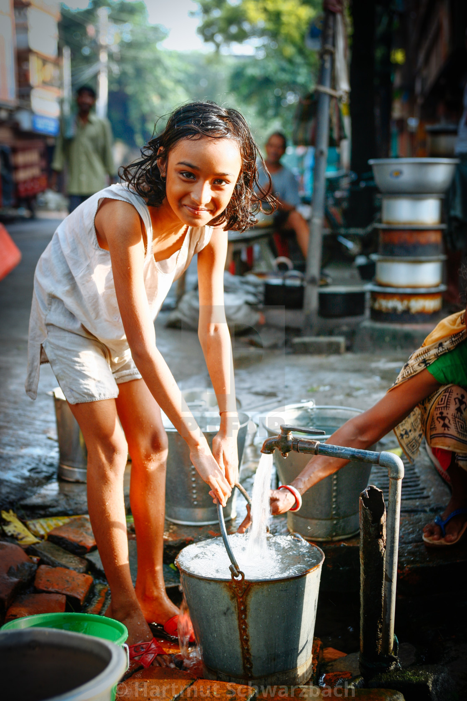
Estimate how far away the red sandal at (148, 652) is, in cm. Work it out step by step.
Endpoints: (130, 659), (156, 640)
Real span: about 10.5 cm
Span in the image = sqrt((156 - 130)^2 + (659 - 640)^2) = 32 px
Focal length: about 590 px
Distance from the camera = focal length * real span / span in the image = 590 * 10.5 / 32 = 193.6 cm
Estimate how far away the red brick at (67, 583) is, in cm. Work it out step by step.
Endpoints: (36, 571), (87, 593)
Real span: about 22.0 cm
Span in the image = sqrt((87 - 36)^2 + (593 - 571)^2) = 56 px
Distance from the camera = focal length * real span / span in the image = 590 * 22.0 / 56 = 231.8 cm
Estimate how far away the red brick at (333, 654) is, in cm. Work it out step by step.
Endpoints: (321, 661), (345, 653)
Real span: about 9.4 cm
Span in the image = sqrt((345 - 321)^2 + (661 - 653)^2) = 25 px
Distance from the camera = focal length * real span / span in the image = 590 * 9.4 / 25 = 221.8 cm
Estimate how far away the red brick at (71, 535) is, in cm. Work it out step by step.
Endpoints: (47, 535), (94, 535)
Real span: about 20.7 cm
Span in the image = 94 - 47 = 47 px
Distance from the camera = focal length * real span / span in the image = 590 * 20.7 / 47 = 259.9 cm
